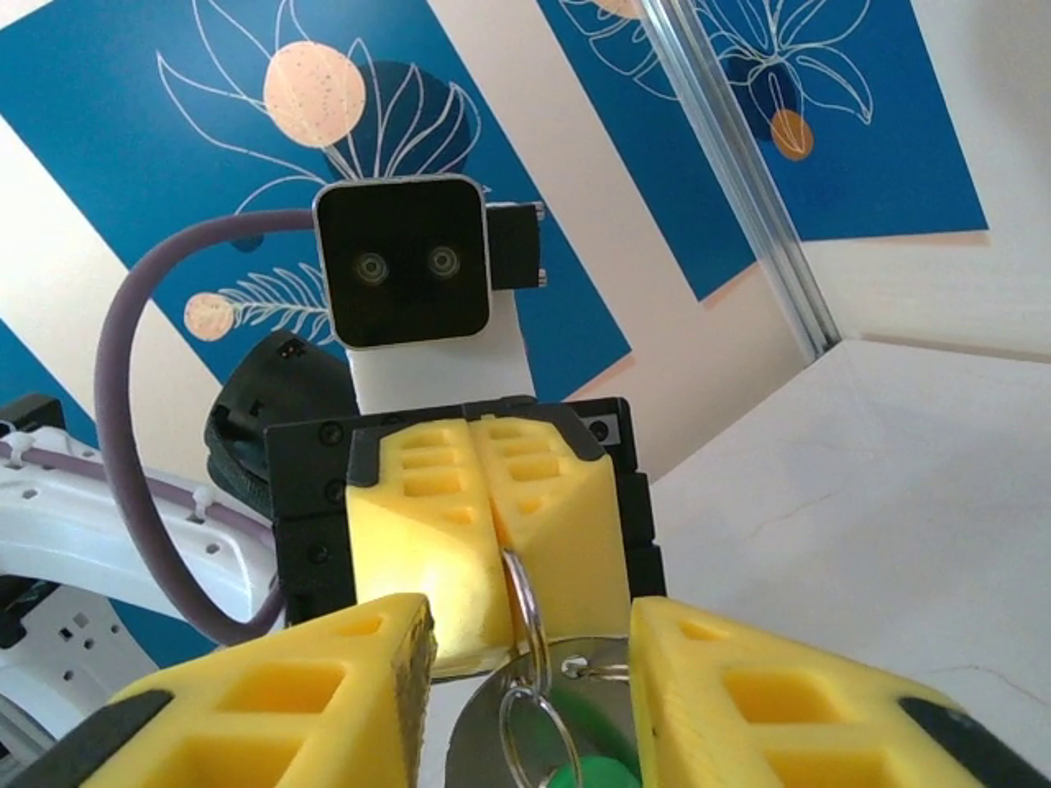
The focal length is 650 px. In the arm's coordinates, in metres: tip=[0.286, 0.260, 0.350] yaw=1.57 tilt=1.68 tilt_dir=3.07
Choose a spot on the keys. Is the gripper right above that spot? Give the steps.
Keys: at (550, 729)
Spot straight below the gripper: (531, 624)
Error right in the image ≈ -0.004 m
Error up in the image ≈ -0.006 m
Image right, in the arm's axes = (cos(yaw), sin(yaw)) = (cos(1.57), sin(1.57)) = (0.001, 1.000)
Image up, in the arm's axes = (-sin(yaw), cos(yaw)) = (-1.000, 0.001)
Move = error right × image right + error up × image up = -0.004 × (0.001, 1.000) + (-0.006) × (-1.000, 0.001) = (0.006, -0.004) m
Goal = tip + move = (0.286, 0.260) + (0.006, -0.004) = (0.292, 0.256) m
Length of the move = √(0.006² + (-0.004)²) = 0.007 m
Lined up (within 0.02 m)? 0.007 < 0.02, so yes
